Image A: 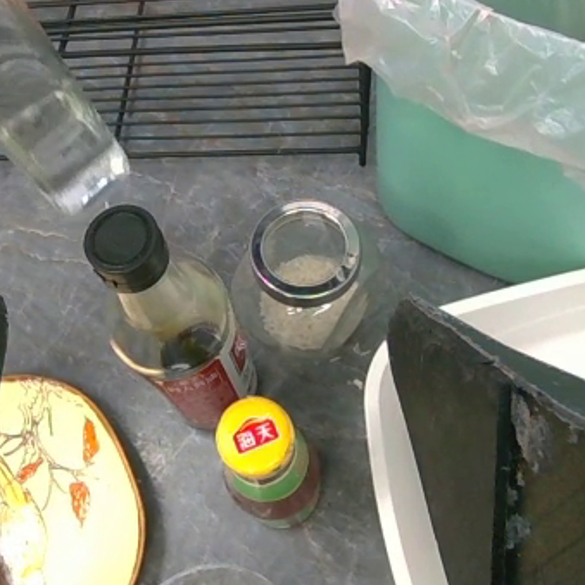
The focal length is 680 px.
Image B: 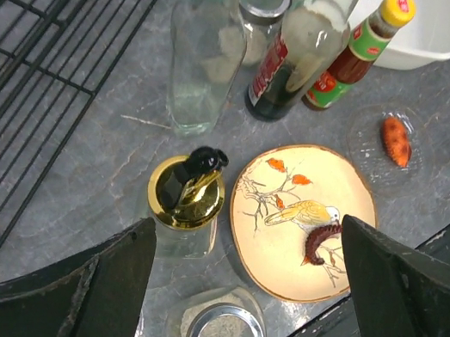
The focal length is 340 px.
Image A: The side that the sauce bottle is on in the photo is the left.
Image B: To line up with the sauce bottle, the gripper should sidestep right.
